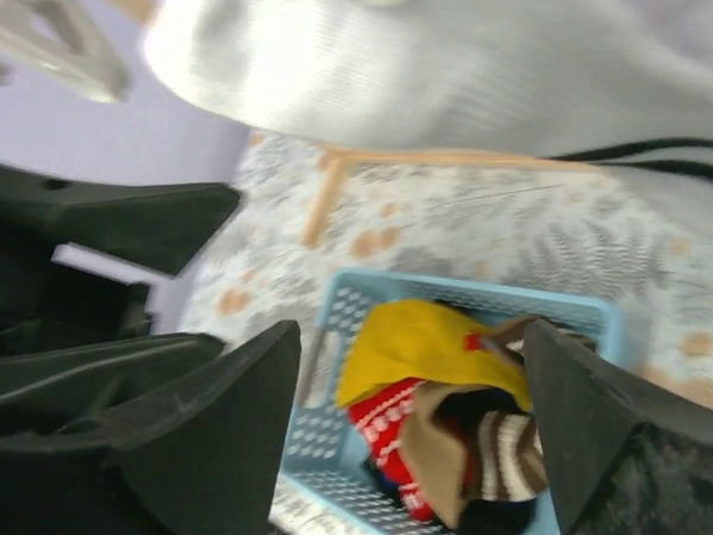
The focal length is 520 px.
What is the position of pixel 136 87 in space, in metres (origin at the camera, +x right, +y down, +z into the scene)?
(-0.352, -0.291, 0.871)

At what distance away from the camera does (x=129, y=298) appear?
0.266 meters

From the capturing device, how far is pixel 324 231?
27.99 inches

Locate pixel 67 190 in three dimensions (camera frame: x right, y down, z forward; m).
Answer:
(-0.122, -0.033, 0.233)

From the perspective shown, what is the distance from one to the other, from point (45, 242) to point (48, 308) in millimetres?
29

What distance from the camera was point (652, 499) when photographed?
0.219 feet

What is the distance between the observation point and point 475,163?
564 millimetres

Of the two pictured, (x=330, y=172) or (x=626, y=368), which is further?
(x=330, y=172)

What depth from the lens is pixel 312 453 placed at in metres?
0.524

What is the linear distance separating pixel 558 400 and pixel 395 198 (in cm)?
53.6

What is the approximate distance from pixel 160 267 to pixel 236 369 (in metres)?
0.171

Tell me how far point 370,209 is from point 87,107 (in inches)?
19.16

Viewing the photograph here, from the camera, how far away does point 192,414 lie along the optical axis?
85 millimetres

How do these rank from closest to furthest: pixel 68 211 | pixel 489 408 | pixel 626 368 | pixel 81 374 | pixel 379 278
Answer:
pixel 81 374, pixel 68 211, pixel 626 368, pixel 489 408, pixel 379 278

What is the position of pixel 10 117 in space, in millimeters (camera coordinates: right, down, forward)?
(-476, -208, 765)

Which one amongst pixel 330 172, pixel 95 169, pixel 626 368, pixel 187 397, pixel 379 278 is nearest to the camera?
pixel 187 397

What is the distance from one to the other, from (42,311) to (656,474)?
24.3cm

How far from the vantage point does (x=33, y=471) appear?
52 millimetres

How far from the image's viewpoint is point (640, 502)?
71 mm

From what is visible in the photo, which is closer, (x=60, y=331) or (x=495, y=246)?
(x=60, y=331)

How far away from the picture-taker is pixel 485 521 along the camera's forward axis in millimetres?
397

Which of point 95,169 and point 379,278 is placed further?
point 95,169

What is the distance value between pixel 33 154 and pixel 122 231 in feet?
2.193
